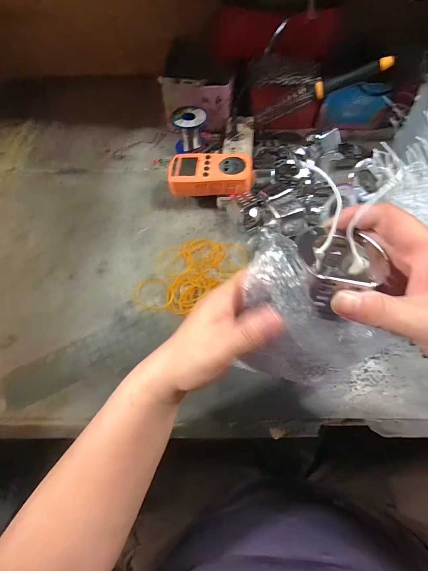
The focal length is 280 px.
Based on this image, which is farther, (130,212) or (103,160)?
(103,160)

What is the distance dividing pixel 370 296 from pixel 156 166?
47.7cm

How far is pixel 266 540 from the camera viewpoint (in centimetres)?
30.9

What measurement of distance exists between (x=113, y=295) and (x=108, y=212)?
0.158 meters

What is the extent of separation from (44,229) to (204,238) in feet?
0.826

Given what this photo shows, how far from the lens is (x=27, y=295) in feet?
1.320

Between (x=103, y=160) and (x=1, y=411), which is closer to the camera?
(x=1, y=411)

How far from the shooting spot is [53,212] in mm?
467

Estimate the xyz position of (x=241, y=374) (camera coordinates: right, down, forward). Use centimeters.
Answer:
(3.5, 11.2, 35.6)

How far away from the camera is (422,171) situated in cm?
36.5

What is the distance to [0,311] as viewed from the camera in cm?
39.9

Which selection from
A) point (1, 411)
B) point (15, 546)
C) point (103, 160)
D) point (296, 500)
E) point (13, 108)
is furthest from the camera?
point (13, 108)

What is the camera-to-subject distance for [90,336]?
0.365 metres

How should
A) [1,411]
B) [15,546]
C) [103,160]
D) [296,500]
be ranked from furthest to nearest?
[103,160] → [296,500] → [1,411] → [15,546]

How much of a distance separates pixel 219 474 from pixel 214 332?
398 millimetres

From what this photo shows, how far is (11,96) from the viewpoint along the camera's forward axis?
27.25 inches

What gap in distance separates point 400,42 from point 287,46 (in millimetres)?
190

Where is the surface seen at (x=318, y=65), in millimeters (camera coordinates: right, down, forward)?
(201, -424, 545)

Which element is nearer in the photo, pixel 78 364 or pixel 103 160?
pixel 78 364

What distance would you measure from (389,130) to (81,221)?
597 millimetres

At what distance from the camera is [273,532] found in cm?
31.9

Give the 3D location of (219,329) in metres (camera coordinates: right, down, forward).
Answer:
(0.004, 0.032, 0.208)

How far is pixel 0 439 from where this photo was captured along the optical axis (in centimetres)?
31.8
